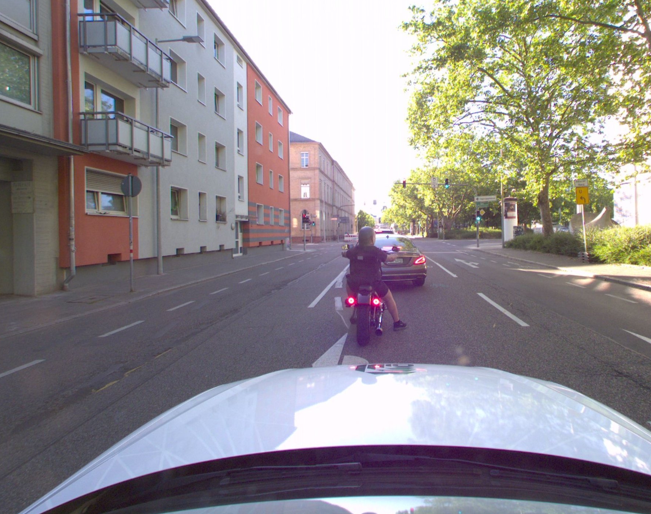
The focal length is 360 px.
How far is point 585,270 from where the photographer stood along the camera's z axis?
11145mm

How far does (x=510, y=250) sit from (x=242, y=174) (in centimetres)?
1786

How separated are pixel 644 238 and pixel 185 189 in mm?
18621

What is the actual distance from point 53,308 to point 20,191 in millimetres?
3469

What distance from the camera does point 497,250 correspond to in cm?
2294

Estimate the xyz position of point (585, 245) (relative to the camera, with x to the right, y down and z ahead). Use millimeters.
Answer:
(11229, -463, 13838)

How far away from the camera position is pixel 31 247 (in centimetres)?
1013

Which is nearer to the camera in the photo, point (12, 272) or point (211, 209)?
point (12, 272)

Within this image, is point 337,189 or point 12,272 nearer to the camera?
point 12,272

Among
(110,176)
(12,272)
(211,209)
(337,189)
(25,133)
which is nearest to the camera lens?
(25,133)

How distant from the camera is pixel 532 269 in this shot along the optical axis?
12.6m

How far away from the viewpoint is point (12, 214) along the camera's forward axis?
10.3 meters

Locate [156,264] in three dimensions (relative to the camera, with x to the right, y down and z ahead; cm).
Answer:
(-620, 20, 1469)

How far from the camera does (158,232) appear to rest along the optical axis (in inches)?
559

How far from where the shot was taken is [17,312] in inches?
337

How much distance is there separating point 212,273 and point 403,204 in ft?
213

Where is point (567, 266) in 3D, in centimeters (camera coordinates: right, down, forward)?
(936, 40, 1252)

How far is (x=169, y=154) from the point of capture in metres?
13.1

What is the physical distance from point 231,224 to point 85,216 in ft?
31.6

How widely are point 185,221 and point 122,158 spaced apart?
4560 millimetres

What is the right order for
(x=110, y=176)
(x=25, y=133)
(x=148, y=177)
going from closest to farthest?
(x=25, y=133) → (x=110, y=176) → (x=148, y=177)

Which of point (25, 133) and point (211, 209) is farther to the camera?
point (211, 209)

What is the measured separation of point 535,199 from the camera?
21.6 meters
